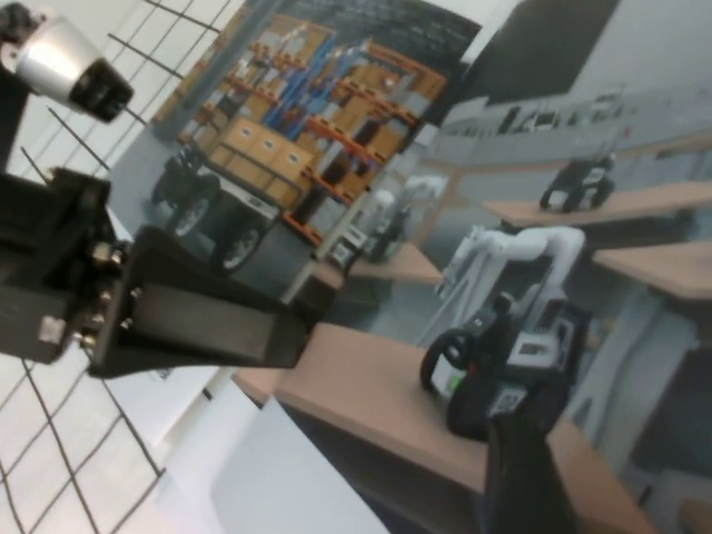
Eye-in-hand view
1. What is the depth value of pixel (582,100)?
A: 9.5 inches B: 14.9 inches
A
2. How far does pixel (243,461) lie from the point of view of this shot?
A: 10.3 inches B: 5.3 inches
A
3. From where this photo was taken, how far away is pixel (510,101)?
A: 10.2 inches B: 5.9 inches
A
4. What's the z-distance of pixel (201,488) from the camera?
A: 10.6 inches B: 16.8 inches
A
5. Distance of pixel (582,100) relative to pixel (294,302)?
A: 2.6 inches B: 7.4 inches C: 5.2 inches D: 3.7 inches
C
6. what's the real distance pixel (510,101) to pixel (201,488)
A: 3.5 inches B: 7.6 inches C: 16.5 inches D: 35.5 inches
B
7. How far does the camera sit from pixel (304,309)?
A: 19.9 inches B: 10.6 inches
B
